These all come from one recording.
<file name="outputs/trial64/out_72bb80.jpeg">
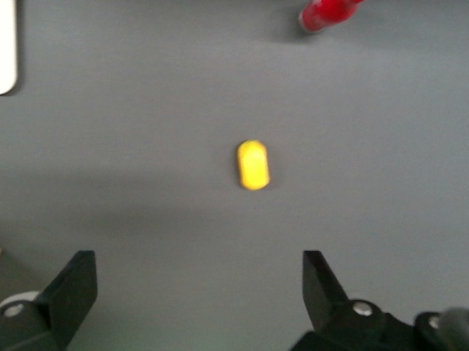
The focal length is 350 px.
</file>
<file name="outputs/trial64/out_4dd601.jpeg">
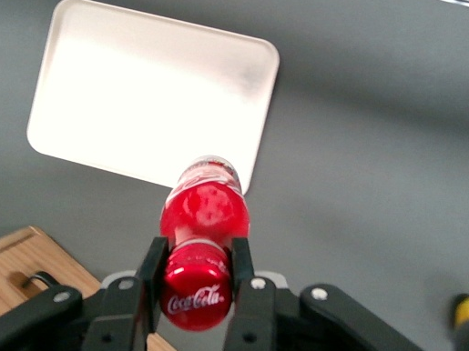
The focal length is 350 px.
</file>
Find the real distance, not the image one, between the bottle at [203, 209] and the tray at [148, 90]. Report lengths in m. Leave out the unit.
0.445
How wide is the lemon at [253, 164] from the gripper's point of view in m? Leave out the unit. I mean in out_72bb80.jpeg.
0.051
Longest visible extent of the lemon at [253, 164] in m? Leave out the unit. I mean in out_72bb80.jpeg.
0.082
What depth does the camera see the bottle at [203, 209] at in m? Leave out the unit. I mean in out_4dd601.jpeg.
0.160
